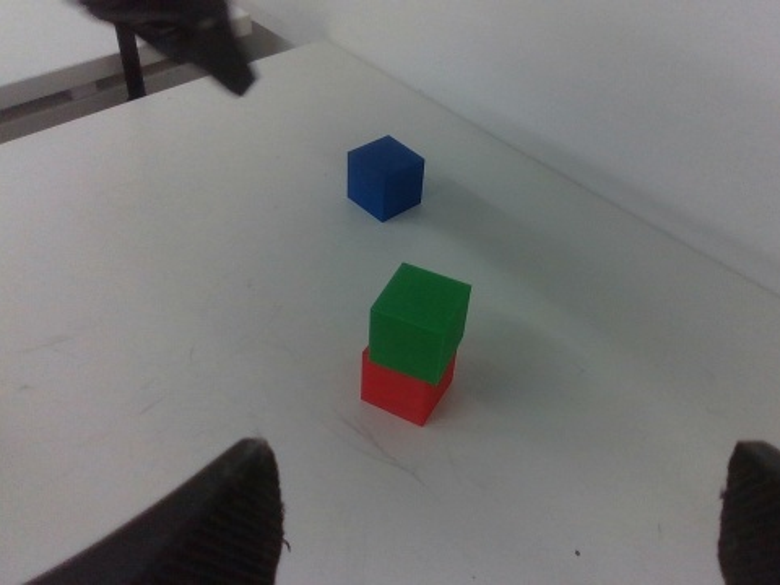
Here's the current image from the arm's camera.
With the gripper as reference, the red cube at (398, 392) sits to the left.
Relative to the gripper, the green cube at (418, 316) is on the left.
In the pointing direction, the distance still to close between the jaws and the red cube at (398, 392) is 0.352 metres.
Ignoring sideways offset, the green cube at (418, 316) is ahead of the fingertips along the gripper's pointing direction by 0.328 metres.
